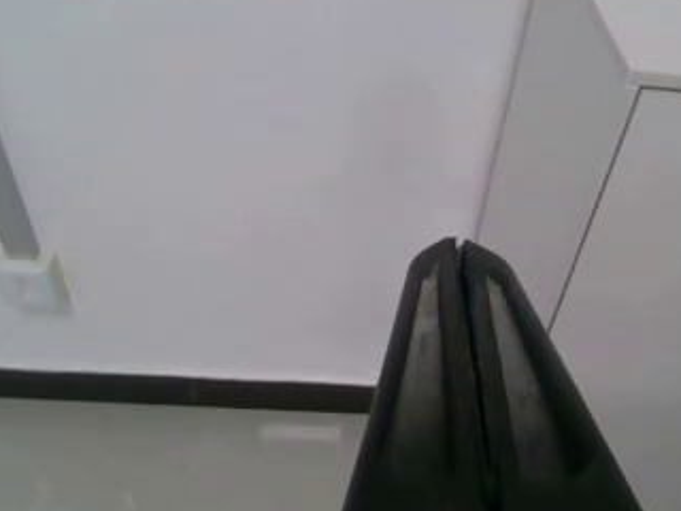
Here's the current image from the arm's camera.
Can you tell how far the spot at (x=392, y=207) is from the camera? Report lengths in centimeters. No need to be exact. It's 80 centimeters away.
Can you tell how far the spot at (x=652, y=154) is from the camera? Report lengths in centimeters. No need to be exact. It's 41 centimeters away.
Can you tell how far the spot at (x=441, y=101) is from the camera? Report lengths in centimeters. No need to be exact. It's 71 centimeters away.
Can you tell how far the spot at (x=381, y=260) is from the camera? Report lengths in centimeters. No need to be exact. It's 86 centimeters away.
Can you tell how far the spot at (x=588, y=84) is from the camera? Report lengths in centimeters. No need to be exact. It's 45 centimeters away.
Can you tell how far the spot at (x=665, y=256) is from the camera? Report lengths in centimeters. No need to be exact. It's 47 centimeters away.
